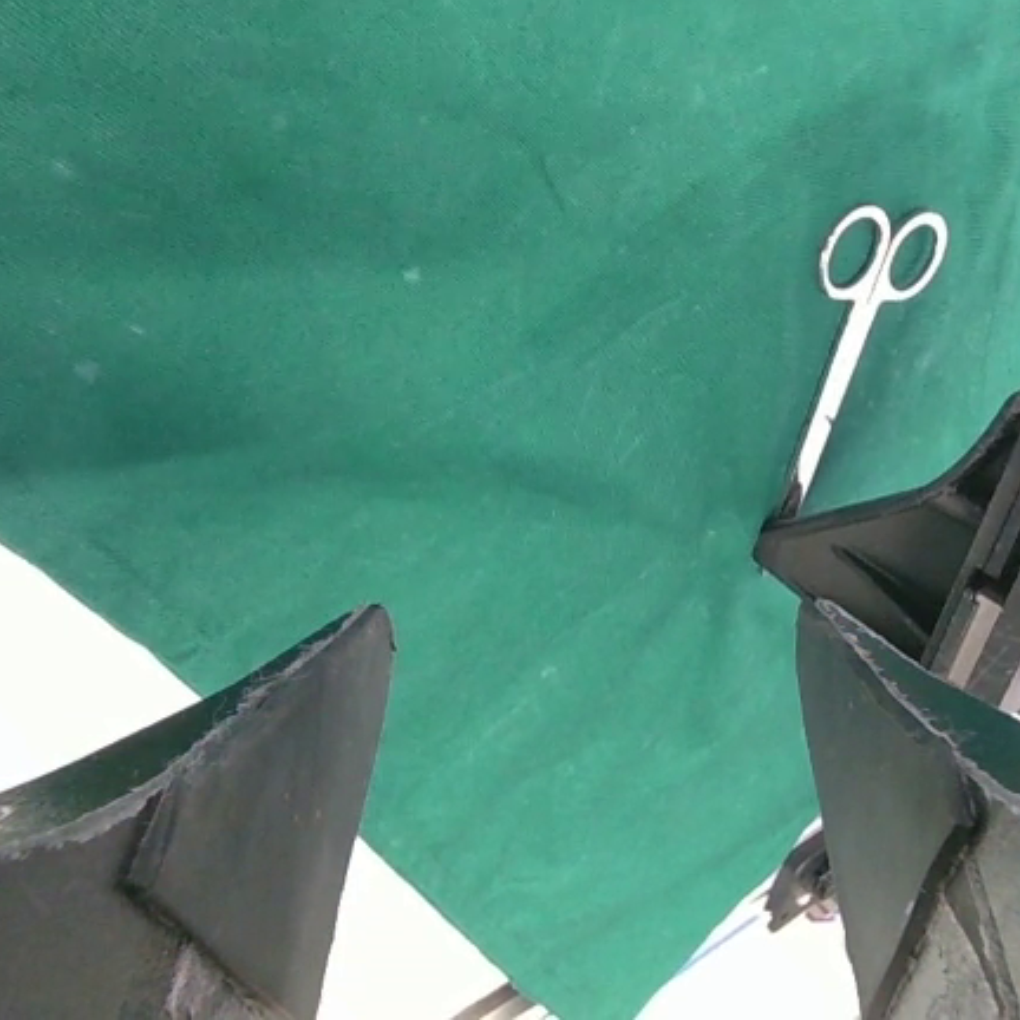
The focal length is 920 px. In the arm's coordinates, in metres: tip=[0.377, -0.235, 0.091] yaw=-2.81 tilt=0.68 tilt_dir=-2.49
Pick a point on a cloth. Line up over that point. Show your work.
Cloth: pixel (350, 239)
Spot straight below the gripper: (393, 410)
Gap right in the picture: about -0.002 m
Gap up in the picture: about 0.039 m
Picture right, in the arm's axes = (cos(yaw), sin(yaw)) = (cos(-2.81), sin(-2.81)) = (-0.946, -0.326)
Picture up, in the arm's axes = (-sin(yaw), cos(yaw)) = (0.326, -0.946)
Move = gap right * picture right + gap up * picture up = -0.002 * (-0.946, -0.326) + 0.039 * (0.326, -0.946) = (0.015, -0.036) m
Goal = tip + move = (0.377, -0.235) + (0.015, -0.036) = (0.392, -0.271) m
Length of the move = sqrt(0.015^2 + (-0.036)^2) = 0.039 m
Lined up to begin with (within 0.02 m)? 0.039 >= 0.02, so no
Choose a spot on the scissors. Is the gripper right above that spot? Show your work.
Scissors: pixel (874, 289)
Spot straight below the gripper: (393, 410)
Gap right in the picture: about 0.159 m
Gap up in the picture: about -0.020 m (measured in the arm's xy plane; from this camera angle, the point appears above the landing spot)
Picture right, in the arm's axes = (cos(yaw), sin(yaw)) = (cos(-2.81), sin(-2.81)) = (-0.946, -0.326)
Picture up, in the arm's axes = (-sin(yaw), cos(yaw)) = (0.326, -0.946)
Move = gap right * picture right + gap up * picture up = 0.159 * (-0.946, -0.326) + (-0.020) * (0.326, -0.946) = (-0.157, -0.033) m
Goal = tip + move = (0.377, -0.235) + (-0.157, -0.033) = (0.220, -0.268) m
Length of the move = sqrt((-0.157)^2 + (-0.033)^2) = 0.160 m
Lined up (within 0.02 m)? 0.160 >= 0.02, so no
